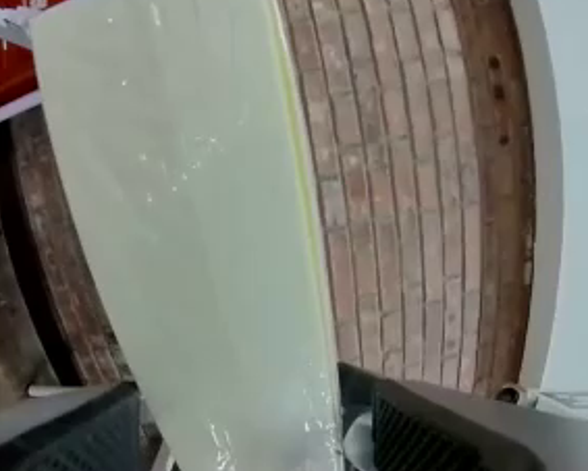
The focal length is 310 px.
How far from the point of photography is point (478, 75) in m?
0.670

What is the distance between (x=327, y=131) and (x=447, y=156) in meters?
0.298

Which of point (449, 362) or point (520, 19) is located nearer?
point (520, 19)

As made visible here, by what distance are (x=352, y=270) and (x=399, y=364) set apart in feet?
1.055

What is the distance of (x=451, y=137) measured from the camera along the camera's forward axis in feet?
2.300

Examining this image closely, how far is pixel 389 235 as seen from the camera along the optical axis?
29.31 inches

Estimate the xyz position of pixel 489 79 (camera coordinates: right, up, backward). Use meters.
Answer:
(0.490, 0.380, -0.673)

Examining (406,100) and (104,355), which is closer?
(406,100)

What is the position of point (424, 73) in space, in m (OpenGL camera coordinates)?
(0.312, 0.376, -0.666)

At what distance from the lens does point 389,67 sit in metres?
0.659

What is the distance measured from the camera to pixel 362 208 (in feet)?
2.385

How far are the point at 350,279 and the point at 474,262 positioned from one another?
1.107 ft

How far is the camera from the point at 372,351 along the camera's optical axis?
814 mm

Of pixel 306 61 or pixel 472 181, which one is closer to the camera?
pixel 306 61

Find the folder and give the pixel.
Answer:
(192,158)

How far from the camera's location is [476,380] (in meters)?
0.858

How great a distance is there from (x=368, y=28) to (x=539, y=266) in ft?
2.368

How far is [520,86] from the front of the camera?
677 mm
